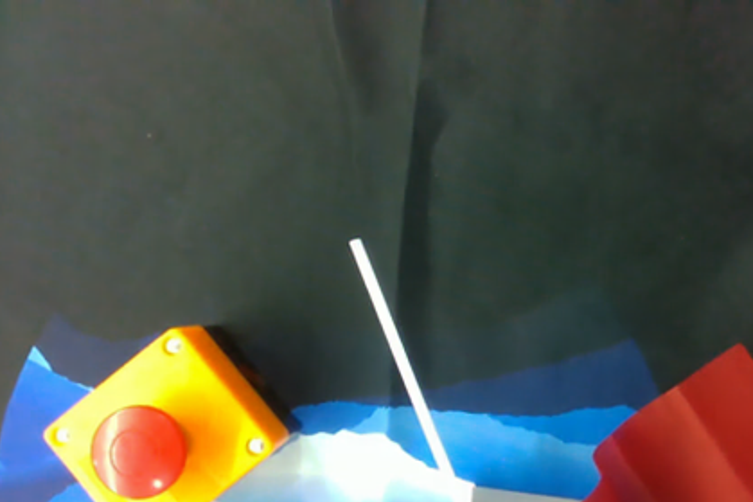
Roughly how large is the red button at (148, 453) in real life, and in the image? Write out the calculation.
Real size ≈ 3.8 cm
Edge pixels: (92, 453), (186, 453)
Size in the image = 186 − 92 = 94 px
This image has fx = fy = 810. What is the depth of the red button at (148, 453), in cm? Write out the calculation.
Distance from the camera = focal length × real size / size in the image = 810 × 3.8 / 94 = 32.7 cm
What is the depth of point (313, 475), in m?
0.43
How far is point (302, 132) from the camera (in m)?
0.42
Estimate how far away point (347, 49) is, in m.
0.42
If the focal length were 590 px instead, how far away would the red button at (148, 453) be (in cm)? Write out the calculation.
Distance from the camera = focal length × real size / size in the image = 590 × 3.8 / 94 = 23.9 cm
